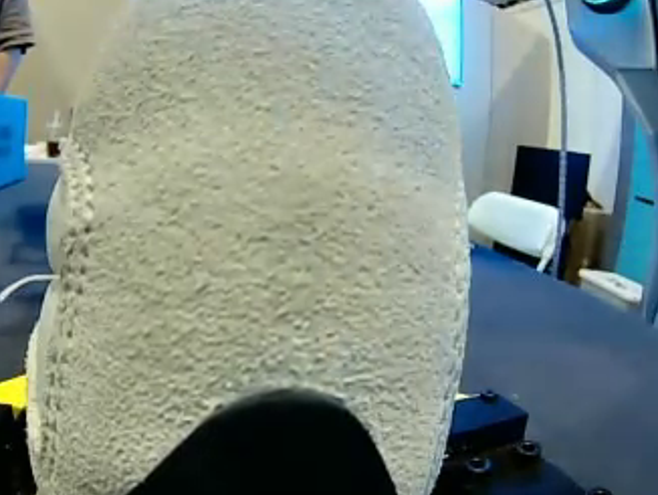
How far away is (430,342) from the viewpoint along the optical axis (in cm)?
6.1

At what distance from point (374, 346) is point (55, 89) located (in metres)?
2.62

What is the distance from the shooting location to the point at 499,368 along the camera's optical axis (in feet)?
0.72

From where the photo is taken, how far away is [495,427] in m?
0.08

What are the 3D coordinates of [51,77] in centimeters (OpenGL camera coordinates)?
(-156.5, 98.6, -194.1)

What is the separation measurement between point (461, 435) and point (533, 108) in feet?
10.05

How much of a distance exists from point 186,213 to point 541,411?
194 millimetres

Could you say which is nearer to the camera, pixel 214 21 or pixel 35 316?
pixel 214 21

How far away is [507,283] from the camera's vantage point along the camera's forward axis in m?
0.38

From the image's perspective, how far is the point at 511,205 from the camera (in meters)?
1.29

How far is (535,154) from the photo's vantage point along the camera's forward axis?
242.6cm

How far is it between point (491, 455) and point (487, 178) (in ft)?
8.91

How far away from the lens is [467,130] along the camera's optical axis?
2.43 meters

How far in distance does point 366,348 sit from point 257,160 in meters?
0.03

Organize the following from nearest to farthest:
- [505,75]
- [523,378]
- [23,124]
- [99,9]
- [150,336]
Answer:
1. [150,336]
2. [523,378]
3. [23,124]
4. [99,9]
5. [505,75]

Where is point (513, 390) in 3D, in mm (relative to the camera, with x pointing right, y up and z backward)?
(97, -72, -196)

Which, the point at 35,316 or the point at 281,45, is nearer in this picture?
the point at 281,45

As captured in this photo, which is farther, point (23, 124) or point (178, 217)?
point (23, 124)

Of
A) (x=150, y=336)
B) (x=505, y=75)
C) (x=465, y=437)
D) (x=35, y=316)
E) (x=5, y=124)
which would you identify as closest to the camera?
(x=150, y=336)

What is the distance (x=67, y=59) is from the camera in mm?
1941

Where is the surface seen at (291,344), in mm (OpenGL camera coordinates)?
(-4, -12, -53)

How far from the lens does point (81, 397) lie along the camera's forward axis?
0.157ft
